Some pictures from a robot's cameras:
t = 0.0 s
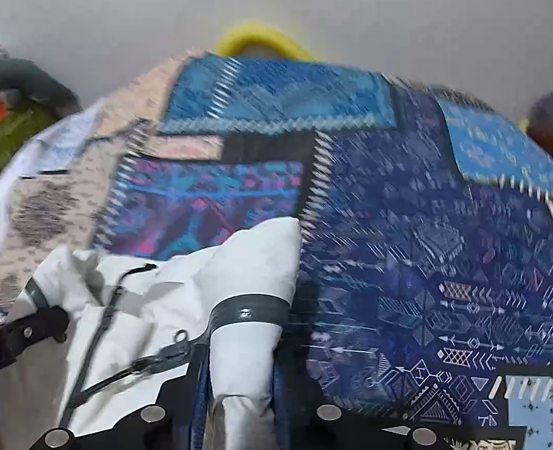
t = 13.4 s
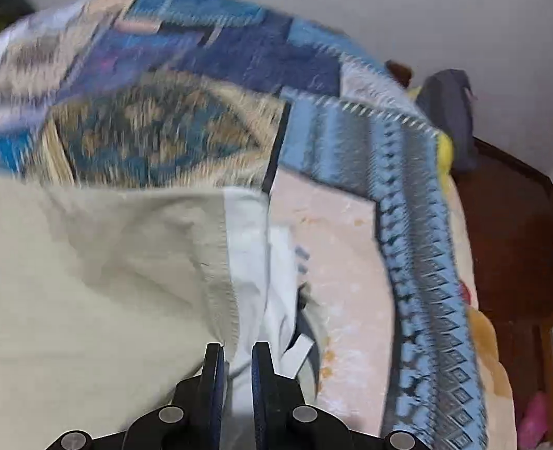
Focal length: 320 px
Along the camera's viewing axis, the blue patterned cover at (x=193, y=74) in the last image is 32.0 cm out.
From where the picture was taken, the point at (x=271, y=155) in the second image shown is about 26.9 cm away.
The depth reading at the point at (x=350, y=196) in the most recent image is 27.1 cm.
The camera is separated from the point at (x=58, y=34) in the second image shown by 43.2 cm.
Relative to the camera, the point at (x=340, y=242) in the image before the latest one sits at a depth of 20.2 cm.
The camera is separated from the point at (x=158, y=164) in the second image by 23.6 cm.
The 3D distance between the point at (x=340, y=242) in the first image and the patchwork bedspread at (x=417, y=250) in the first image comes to 5.0 cm.
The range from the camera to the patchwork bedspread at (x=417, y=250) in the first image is 18.4 cm.
